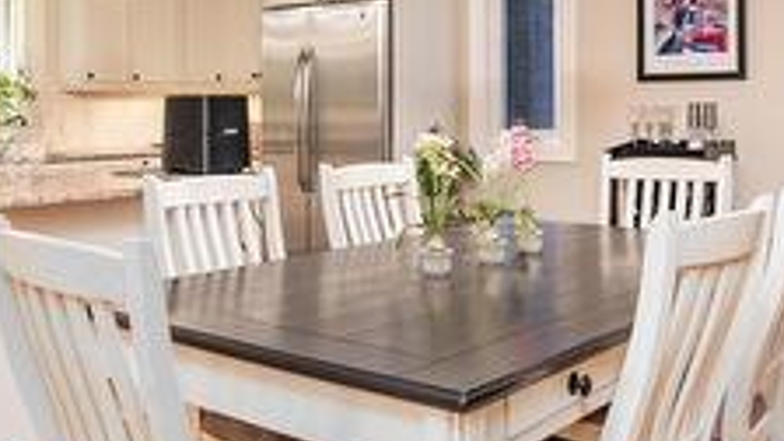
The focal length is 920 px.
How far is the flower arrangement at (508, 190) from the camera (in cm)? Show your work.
Edge pixels: (509, 127), (513, 255)
Actual size: about 32.7 cm
Size in pixels = sqrt((513 - 509)^2 + (255 - 127)^2) = 128 px
Distance from the camera = focal length * actual size / size in pixels = 920 * 32.7 / 128 = 235.0 cm
